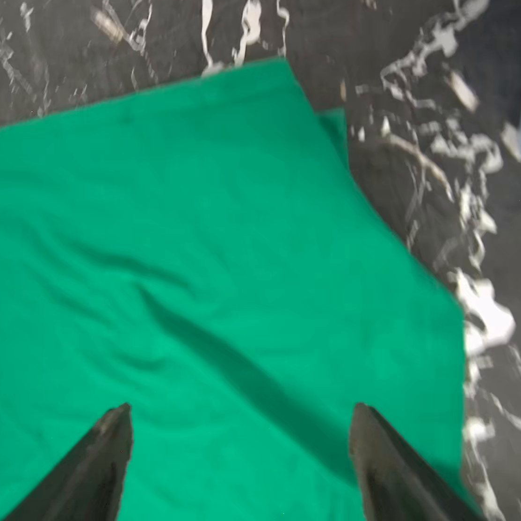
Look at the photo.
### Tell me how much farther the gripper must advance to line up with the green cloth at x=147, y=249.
approx. 5.0 inches

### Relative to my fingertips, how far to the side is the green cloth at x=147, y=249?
2.6 inches to the left

